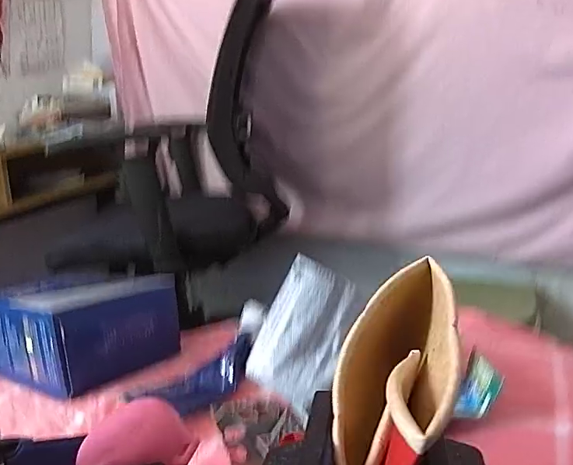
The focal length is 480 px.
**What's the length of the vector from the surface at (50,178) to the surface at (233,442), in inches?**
Around 46.2 in.

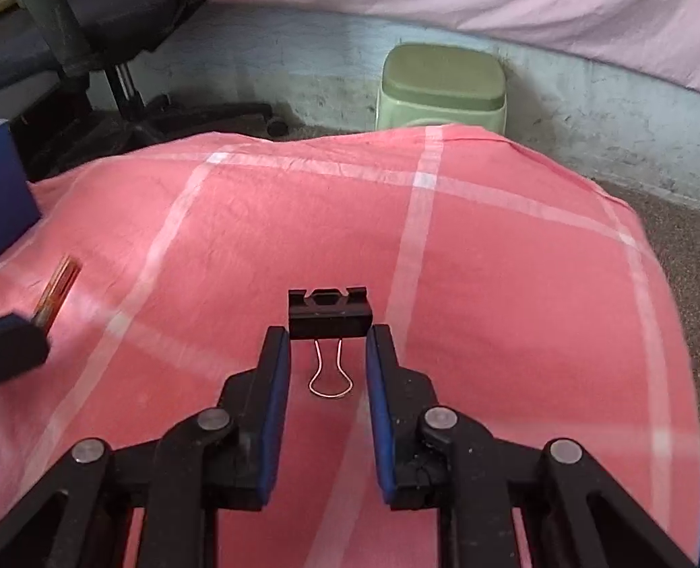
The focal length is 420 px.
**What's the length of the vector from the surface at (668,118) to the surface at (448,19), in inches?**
Around 23.0 in.

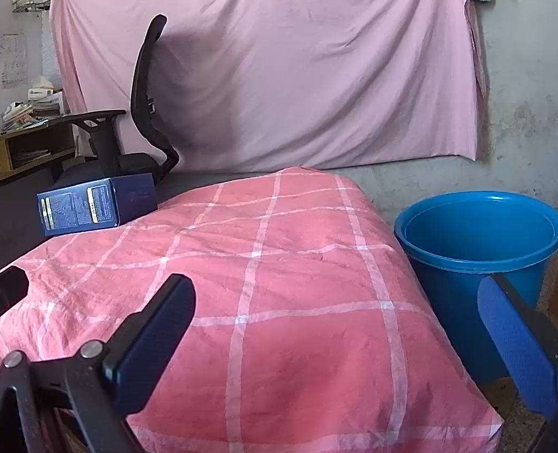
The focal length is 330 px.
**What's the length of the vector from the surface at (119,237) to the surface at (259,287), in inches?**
Around 10.6 in.

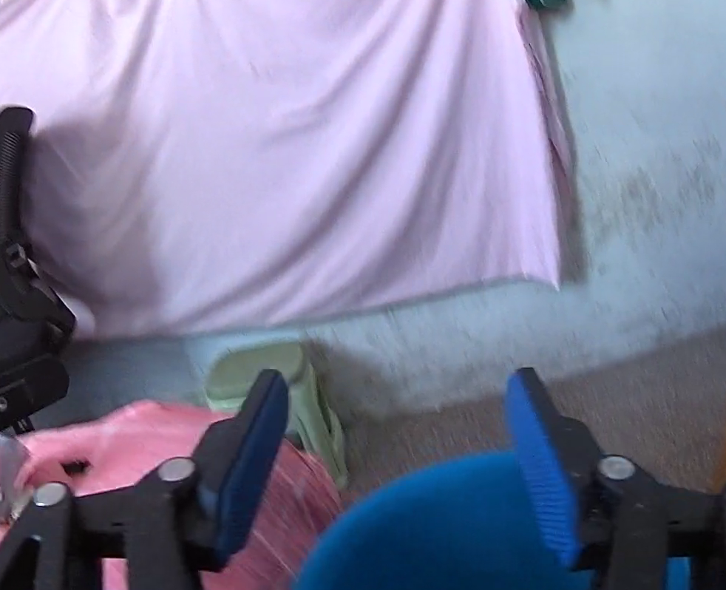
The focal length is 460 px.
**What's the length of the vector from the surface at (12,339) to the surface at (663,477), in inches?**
Around 57.5 in.

